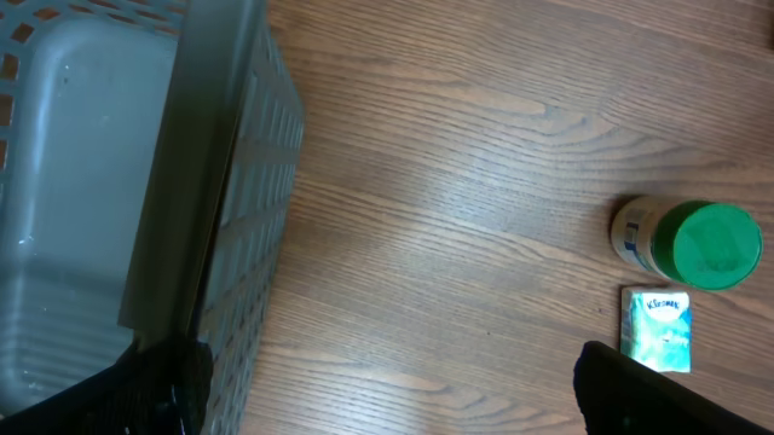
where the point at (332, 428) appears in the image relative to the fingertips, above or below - below
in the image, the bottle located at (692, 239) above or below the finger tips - above
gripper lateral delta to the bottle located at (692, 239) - right 223 millimeters
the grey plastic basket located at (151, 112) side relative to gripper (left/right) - left
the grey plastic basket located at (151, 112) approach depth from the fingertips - 285 millimeters
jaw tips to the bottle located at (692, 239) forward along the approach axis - 179 millimeters
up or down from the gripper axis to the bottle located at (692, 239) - down
